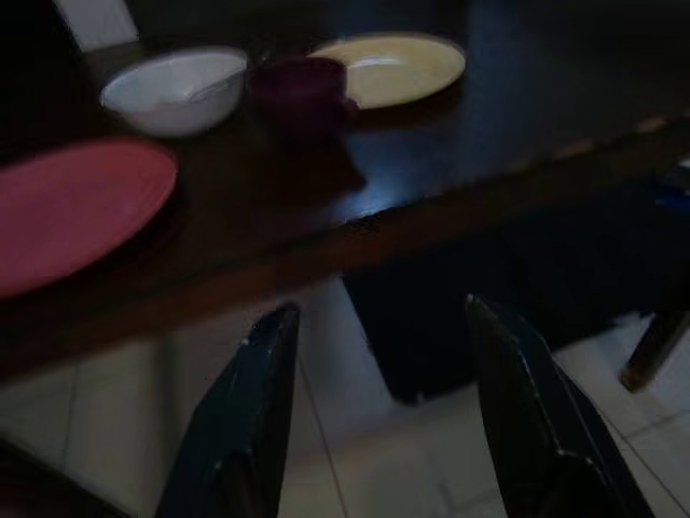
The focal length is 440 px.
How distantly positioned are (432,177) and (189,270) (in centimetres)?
19.4

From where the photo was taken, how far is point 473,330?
0.107m

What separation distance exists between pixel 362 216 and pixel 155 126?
0.809 feet

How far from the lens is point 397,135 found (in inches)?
15.61

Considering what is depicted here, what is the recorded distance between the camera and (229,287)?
0.314 m

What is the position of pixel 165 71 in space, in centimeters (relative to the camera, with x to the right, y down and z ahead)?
(-20.8, -21.0, 50.0)

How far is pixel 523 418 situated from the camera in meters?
0.076

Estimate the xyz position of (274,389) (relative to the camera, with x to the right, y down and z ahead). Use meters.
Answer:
(-0.013, 0.024, 0.078)

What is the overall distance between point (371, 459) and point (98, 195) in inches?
28.48

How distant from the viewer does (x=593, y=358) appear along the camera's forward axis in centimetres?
97.0

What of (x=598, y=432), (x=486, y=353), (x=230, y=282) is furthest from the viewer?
(x=230, y=282)

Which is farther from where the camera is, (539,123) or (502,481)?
(539,123)

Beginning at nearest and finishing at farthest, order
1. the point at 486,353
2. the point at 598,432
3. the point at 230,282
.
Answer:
the point at 598,432 → the point at 486,353 → the point at 230,282

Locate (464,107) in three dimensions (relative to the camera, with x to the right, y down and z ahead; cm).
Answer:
(11.3, -14.3, 42.3)

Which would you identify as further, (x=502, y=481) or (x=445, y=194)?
(x=445, y=194)

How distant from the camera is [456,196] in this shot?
0.329 meters

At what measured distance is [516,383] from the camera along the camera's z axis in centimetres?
8.0

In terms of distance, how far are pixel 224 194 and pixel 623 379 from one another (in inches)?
37.05

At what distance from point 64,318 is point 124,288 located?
42 mm

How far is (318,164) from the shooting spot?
372 mm

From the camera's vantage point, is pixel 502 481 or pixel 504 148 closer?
pixel 502 481

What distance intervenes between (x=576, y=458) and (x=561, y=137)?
1.175 ft

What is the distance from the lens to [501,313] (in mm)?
92
